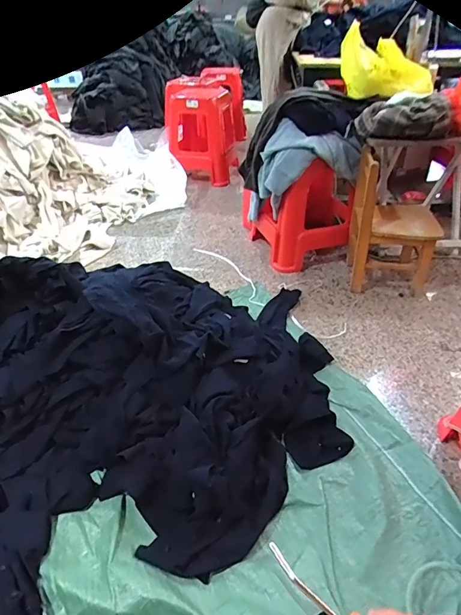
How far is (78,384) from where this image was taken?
103.6cm

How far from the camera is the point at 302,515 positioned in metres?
0.920

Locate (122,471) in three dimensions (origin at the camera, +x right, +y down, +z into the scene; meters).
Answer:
(-0.240, 0.365, 0.917)

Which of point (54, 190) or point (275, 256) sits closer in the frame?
point (275, 256)

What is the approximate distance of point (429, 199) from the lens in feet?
6.520

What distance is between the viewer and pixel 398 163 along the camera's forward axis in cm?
225.2

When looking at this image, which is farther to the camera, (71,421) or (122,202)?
(122,202)

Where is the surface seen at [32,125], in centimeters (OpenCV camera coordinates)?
(-89.9, -82.3, 186.8)

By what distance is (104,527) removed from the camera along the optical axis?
895 millimetres

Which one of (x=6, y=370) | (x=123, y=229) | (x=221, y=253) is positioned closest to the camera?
(x=6, y=370)

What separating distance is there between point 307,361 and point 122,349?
1.785 ft

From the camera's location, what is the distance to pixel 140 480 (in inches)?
35.94

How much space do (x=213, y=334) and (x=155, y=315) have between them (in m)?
0.156

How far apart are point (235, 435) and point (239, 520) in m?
0.175

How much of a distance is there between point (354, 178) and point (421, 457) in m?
1.018

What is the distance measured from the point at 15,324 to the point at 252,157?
1068 mm

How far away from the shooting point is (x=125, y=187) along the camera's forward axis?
7.614 ft

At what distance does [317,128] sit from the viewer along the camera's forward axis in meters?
1.448

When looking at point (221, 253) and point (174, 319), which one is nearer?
point (174, 319)

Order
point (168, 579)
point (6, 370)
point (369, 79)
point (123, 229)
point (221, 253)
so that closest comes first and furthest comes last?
point (168, 579) → point (6, 370) → point (369, 79) → point (221, 253) → point (123, 229)

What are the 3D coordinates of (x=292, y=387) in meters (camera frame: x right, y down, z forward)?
(0.171, 0.219, 1.136)

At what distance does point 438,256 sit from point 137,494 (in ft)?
5.202

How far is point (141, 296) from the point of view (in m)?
1.072
